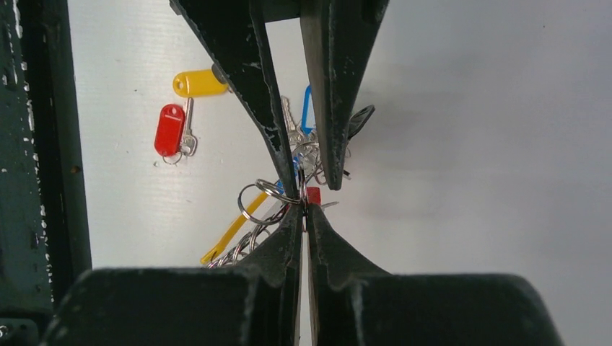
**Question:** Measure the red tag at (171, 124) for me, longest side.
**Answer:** The maximum extent of the red tag at (171, 124) is roughly 48 millimetres.

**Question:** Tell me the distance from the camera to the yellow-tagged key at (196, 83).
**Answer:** The distance between the camera and the yellow-tagged key at (196, 83) comes out to 272 millimetres.

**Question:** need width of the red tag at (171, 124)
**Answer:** Width-wise, the red tag at (171, 124) comes in at 22 millimetres.

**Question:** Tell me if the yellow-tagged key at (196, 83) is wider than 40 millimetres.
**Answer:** no

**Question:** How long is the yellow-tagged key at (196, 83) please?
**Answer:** In real life, the yellow-tagged key at (196, 83) is about 41 millimetres long.

